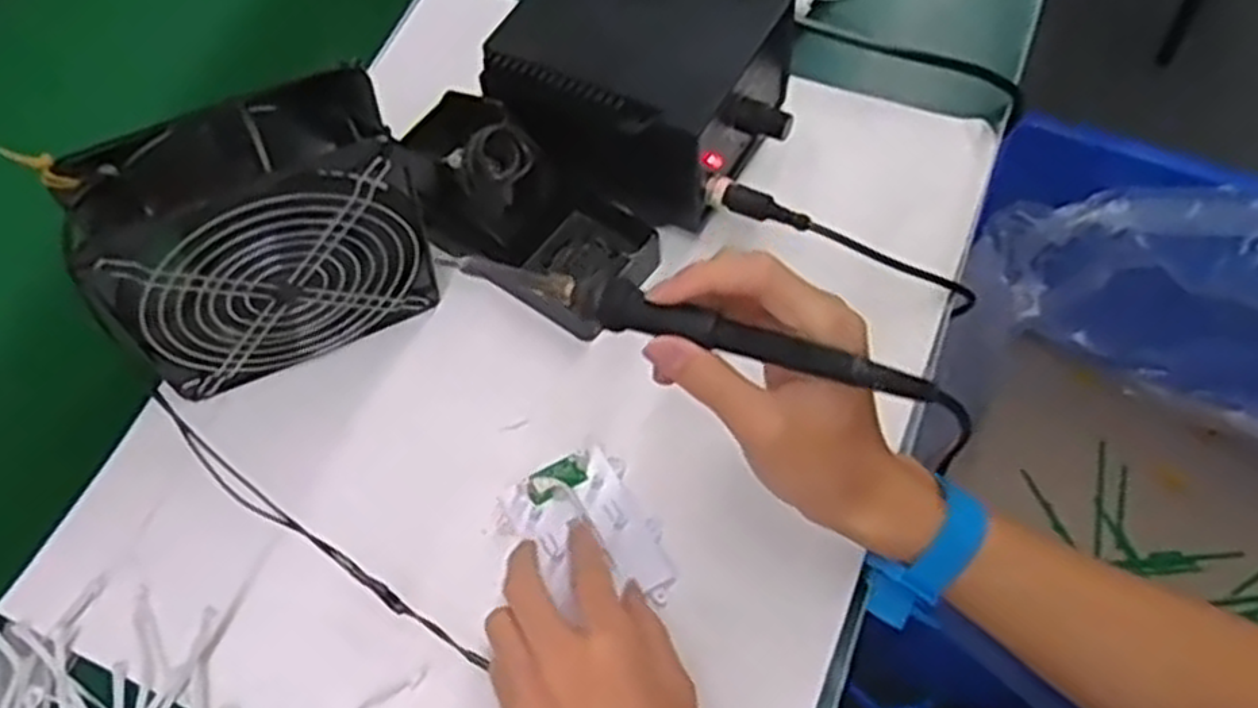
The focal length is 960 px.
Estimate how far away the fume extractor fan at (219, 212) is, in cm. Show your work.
Opposite edges: (74, 284), (404, 162)
True size across the view ≈ 17.8 cm
Size in pixels = sqrt((404 - 74)^2 + (284 - 162)^2) = 352 px
Distance from the camera = focal length * true size / size in pixels = 960 * 17.8 / 352 = 48.5 cm
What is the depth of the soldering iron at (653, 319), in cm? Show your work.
Opposite edges: (481, 258), (931, 403)
True size across the view ≈ 19.3 cm
Size in pixels = sqrt((931 - 481)^2 + (403 - 258)^2) = 473 px
Distance from the camera = focal length * true size / size in pixels = 960 * 19.3 / 473 = 39.2 cm
